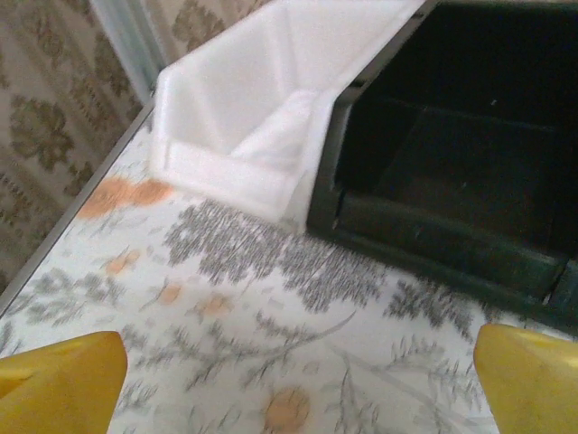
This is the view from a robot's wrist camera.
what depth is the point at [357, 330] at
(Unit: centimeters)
17.0 centimeters.
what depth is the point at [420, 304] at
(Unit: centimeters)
17.4 centimeters.
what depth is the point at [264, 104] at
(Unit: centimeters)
30.0 centimeters.
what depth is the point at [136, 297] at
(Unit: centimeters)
20.3 centimeters.
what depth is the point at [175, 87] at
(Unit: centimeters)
22.0 centimeters.
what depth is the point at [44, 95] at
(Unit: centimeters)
32.7 centimeters.
